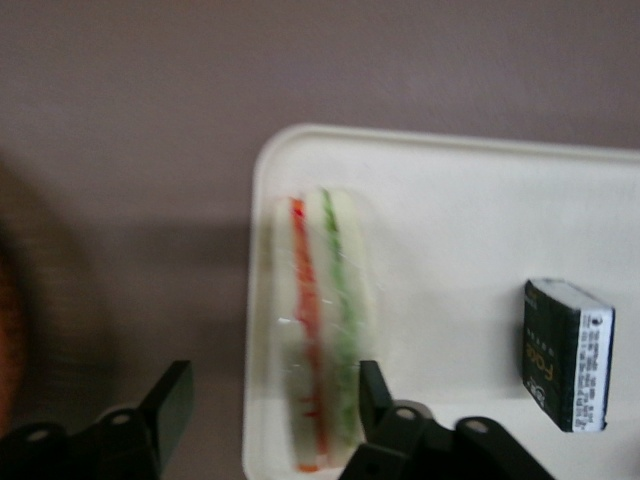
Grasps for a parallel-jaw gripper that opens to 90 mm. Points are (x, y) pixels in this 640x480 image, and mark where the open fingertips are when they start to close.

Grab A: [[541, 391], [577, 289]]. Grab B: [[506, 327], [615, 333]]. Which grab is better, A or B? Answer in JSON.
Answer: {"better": "B", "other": "finger_hits_object"}

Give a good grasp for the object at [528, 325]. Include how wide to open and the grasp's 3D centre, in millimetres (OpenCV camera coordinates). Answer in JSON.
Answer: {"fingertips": [[527, 407], [591, 282]], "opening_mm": 89, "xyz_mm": [147, 64, 241]}

